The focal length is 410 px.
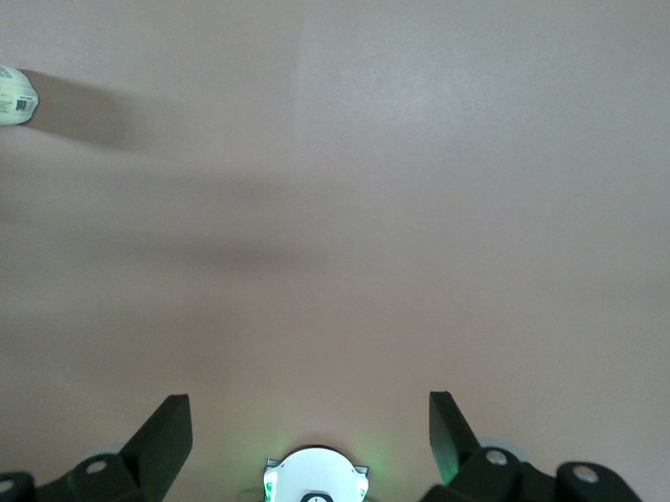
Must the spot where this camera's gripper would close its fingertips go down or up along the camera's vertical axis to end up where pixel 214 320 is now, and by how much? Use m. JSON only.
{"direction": "down", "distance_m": 0.047}

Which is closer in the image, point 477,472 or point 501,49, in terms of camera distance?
point 477,472

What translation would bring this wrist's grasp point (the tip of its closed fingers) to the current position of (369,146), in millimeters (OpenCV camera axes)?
(55, -207, 398)

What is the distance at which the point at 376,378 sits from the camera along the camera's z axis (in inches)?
26.44

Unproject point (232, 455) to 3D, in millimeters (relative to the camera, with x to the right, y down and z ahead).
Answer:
(-185, 360, 714)

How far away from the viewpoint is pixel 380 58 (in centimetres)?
53.0

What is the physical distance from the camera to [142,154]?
55.9 cm

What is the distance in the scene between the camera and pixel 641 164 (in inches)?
22.62

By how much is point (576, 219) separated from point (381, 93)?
1.124ft

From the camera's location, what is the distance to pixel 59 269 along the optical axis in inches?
23.81

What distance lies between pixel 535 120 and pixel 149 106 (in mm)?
527

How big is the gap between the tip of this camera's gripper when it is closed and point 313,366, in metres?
0.516

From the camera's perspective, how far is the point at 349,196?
58.2 cm

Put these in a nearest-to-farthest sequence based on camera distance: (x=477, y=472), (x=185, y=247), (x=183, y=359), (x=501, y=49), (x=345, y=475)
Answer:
(x=477, y=472), (x=501, y=49), (x=185, y=247), (x=183, y=359), (x=345, y=475)

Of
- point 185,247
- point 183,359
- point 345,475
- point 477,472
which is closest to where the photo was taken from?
point 477,472

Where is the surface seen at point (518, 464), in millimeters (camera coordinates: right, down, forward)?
(46, 54, 101)

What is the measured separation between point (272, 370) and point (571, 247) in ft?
1.660

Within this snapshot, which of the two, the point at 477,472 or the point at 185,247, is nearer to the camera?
the point at 477,472

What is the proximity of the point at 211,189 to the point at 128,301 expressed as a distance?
0.739 ft

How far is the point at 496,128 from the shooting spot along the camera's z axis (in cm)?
55.8

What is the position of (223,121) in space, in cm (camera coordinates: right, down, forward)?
(-15.5, -17.8, 54.9)

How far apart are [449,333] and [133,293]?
49.9 cm

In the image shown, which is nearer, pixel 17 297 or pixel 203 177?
pixel 203 177

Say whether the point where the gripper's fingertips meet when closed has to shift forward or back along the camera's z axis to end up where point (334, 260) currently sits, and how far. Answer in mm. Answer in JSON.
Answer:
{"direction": "forward", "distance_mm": 446}

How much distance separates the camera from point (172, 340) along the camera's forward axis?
25.33 inches

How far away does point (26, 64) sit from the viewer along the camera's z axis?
1.713ft

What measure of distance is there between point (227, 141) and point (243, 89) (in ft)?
0.237
